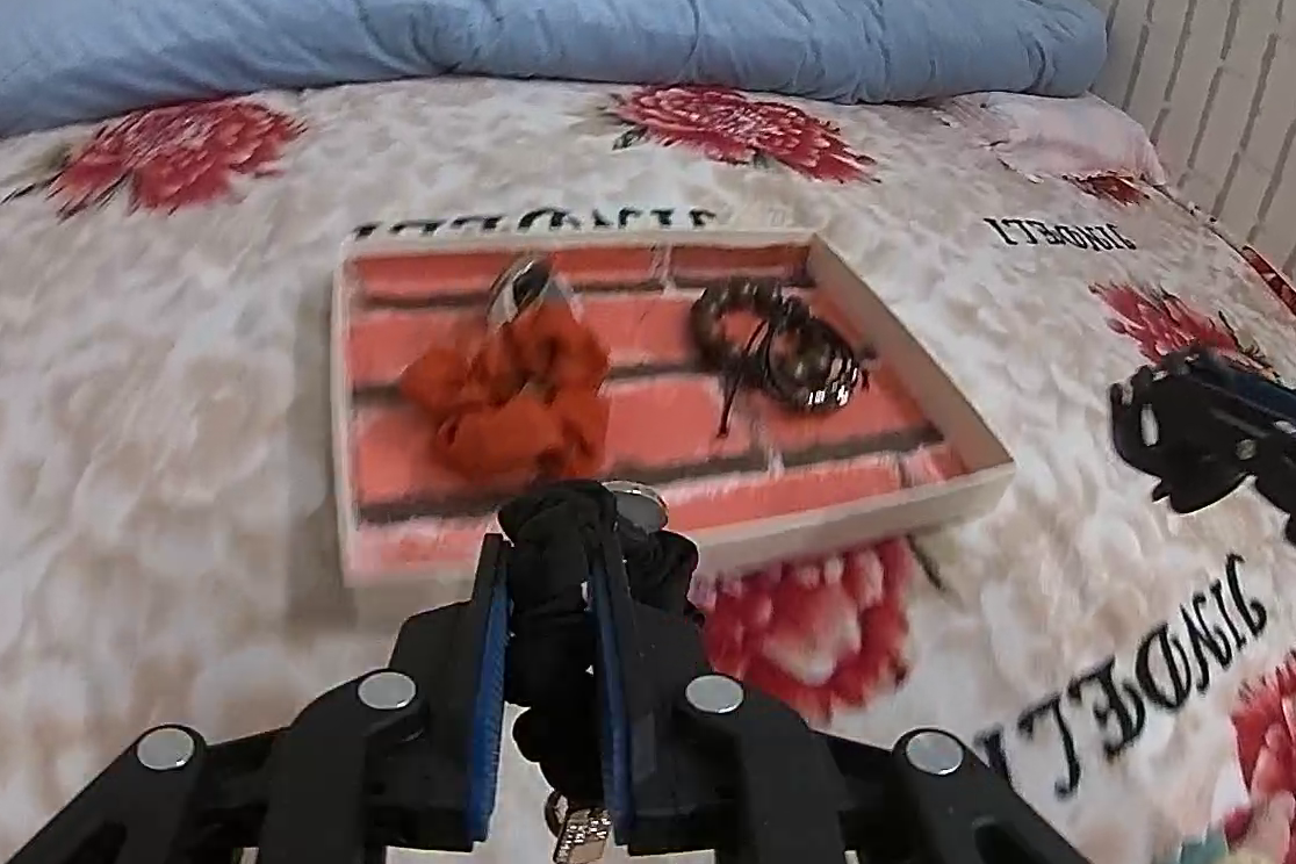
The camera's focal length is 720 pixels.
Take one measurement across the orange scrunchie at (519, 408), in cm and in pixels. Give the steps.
True size: about 9.0 cm
Opposite edges: (433, 446), (608, 370)
Size in the image = sqrt((608 - 433)^2 + (446 - 370)^2) = 191 px
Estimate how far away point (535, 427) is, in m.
0.31
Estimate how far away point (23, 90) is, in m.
0.60
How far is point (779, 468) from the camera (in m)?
0.34
